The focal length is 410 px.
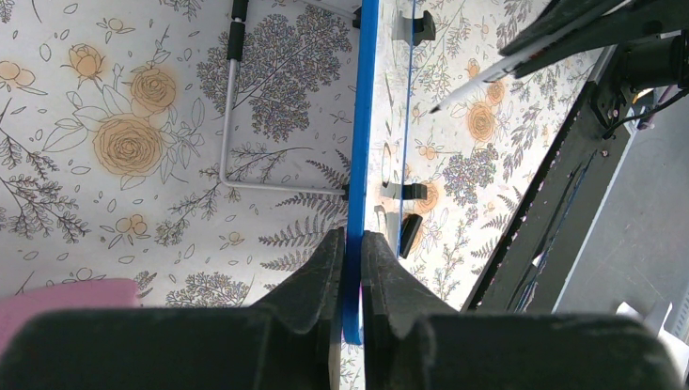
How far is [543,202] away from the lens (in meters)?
0.48

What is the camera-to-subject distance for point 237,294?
0.31m

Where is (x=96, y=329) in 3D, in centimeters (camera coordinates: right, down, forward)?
(-2.0, 1.1, 3.4)

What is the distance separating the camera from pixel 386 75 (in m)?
0.17

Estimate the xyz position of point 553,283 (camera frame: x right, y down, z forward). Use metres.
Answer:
(0.263, 0.111, 0.495)

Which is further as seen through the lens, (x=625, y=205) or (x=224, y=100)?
(x=625, y=205)

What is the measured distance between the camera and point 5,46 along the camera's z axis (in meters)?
0.23

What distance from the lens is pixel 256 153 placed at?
1.006ft

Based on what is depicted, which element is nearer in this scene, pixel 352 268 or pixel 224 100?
pixel 352 268

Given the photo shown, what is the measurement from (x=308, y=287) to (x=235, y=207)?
225 mm

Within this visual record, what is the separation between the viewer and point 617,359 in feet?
0.10

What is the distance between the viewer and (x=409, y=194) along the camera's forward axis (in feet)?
1.10

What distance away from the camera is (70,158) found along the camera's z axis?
25.2cm

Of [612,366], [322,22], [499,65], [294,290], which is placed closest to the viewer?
[612,366]

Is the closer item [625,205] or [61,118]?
[61,118]

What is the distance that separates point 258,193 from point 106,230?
0.10 meters

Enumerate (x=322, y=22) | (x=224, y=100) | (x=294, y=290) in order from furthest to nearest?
(x=322, y=22)
(x=224, y=100)
(x=294, y=290)

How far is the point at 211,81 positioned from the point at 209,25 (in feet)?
0.12

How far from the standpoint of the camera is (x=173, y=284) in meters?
0.28

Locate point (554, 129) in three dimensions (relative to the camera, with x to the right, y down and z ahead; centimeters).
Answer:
(25.9, -8.1, 48.3)

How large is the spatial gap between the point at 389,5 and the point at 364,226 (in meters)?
0.10

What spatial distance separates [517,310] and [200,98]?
1.336 ft

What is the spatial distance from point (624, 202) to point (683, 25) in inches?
18.98
